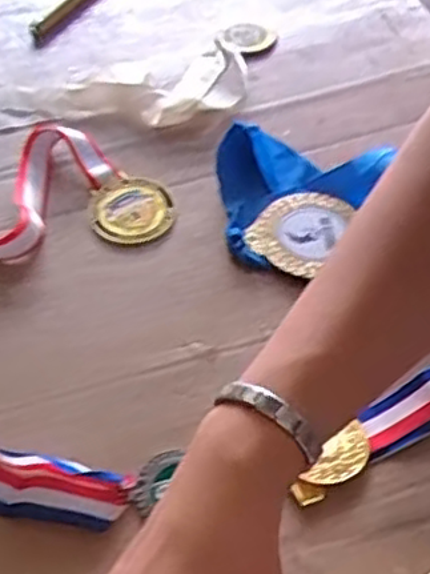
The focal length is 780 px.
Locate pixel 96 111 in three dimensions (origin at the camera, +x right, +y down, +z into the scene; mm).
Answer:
(-90, -132, 597)

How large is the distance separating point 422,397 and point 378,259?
0.408 ft

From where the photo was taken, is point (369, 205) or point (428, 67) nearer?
point (369, 205)

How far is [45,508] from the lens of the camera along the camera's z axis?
0.40m

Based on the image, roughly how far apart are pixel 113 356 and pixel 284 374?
16.2 cm

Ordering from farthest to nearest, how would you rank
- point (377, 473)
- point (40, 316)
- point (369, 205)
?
point (40, 316)
point (377, 473)
point (369, 205)

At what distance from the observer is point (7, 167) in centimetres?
56.9

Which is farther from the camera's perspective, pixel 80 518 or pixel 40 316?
pixel 40 316

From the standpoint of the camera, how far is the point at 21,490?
1.324 ft

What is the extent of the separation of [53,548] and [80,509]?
0.080 feet

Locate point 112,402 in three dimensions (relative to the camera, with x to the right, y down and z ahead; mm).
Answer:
(-59, 67, 445)

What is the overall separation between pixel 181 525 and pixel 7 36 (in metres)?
0.50

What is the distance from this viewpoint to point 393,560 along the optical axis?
1.291 feet

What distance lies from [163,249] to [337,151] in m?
0.15

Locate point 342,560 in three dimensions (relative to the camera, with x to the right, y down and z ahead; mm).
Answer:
(65, 138, 394)

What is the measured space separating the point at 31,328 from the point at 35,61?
271mm

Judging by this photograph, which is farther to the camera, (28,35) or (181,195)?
(28,35)

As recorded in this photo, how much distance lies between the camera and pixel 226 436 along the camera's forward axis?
1.050 ft

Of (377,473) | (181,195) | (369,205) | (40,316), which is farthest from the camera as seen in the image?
(181,195)

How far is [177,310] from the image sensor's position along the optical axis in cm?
49.1

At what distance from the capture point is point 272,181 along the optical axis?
55.7cm

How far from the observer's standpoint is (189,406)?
44.5cm

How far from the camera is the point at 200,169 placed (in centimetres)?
56.3
